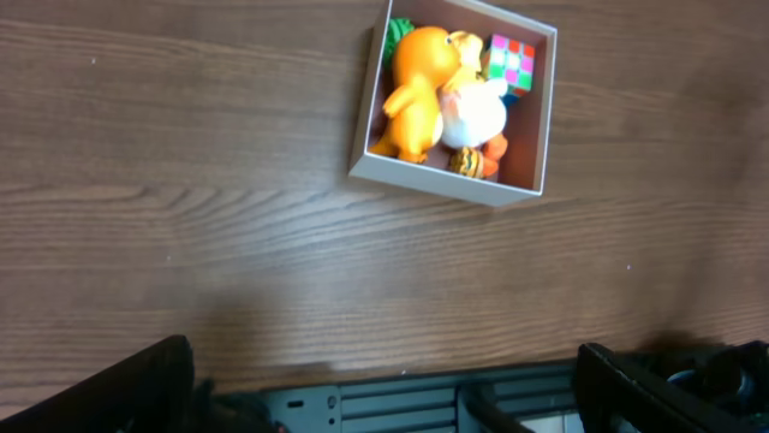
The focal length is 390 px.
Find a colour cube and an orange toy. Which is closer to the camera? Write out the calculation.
Colour cube: pixel (508, 54), depth: about 44.8 cm
Orange toy: pixel (425, 60), depth: about 38.6 cm
Depths: 38.6 < 44.8
Answer: orange toy
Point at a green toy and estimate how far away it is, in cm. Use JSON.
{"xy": [399, 24], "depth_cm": 42.3}
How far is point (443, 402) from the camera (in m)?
0.43
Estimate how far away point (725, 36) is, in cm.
62.3
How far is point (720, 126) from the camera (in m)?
0.60
